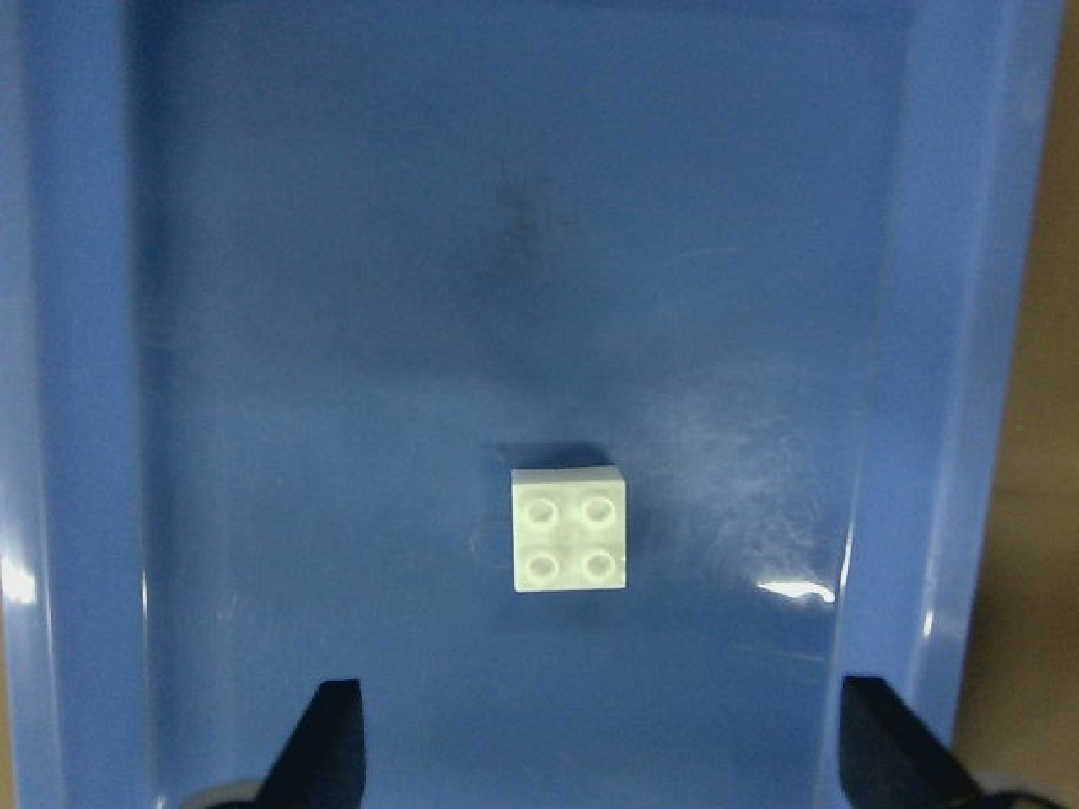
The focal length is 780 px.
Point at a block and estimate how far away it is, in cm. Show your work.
Pixel: (567, 509)
Edge pixels: (567, 469), (571, 589)
Apparent size = √((571 - 567)² + (589 - 469)²) = 120 px
True size ≈ 3.5 cm
Depth = focal length · true size / apparent size = 780 · 3.5 / 120 = 22.8 cm
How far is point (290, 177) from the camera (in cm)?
22.8
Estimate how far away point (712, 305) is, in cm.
23.7
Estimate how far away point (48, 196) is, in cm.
20.2
